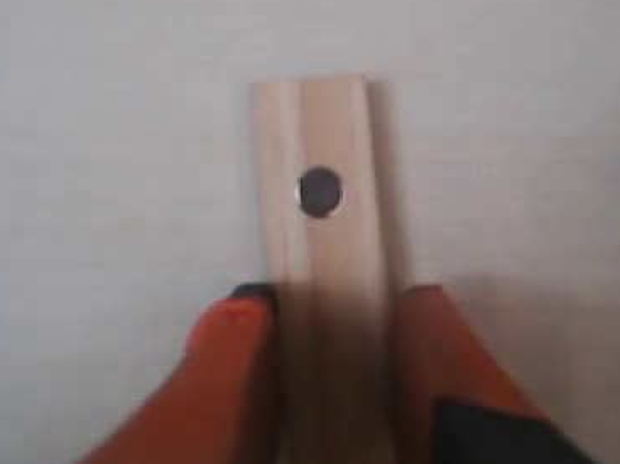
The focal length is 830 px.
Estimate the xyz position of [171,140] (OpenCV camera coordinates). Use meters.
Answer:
(-0.021, -0.014, 0.125)

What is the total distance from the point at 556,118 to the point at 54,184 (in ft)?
0.258

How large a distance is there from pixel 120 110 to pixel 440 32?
0.168ft

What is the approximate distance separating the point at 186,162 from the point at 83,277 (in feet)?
0.073

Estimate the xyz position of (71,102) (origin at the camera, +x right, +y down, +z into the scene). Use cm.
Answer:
(-3.5, -1.9, 12.3)

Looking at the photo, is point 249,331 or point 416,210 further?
point 416,210

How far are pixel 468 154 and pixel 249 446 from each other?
6.8cm

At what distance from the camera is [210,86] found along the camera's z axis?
0.125 meters

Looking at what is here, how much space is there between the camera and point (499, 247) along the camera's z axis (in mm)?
132

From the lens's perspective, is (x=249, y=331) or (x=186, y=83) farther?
(x=186, y=83)

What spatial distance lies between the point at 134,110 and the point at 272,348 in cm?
4.4

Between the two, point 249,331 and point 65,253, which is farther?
point 65,253

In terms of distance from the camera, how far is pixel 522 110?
13.2 centimetres

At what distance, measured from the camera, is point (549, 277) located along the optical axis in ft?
0.438

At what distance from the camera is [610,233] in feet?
0.441

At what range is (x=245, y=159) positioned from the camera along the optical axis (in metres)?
0.126

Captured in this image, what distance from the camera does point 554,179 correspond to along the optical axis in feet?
0.436

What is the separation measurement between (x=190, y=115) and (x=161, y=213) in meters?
0.015

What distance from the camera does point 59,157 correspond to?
0.124 meters

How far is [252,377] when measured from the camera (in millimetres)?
93

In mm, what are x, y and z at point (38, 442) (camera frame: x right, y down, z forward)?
(-39, 30, 125)
